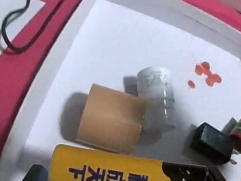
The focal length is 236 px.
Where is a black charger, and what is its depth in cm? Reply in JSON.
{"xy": [210, 143], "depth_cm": 22.7}
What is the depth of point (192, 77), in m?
0.284
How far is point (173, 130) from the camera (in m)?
0.246
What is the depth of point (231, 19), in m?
0.371
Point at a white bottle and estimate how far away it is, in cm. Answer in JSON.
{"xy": [157, 97], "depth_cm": 21.6}
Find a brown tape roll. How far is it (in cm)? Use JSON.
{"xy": [109, 122], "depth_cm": 18.3}
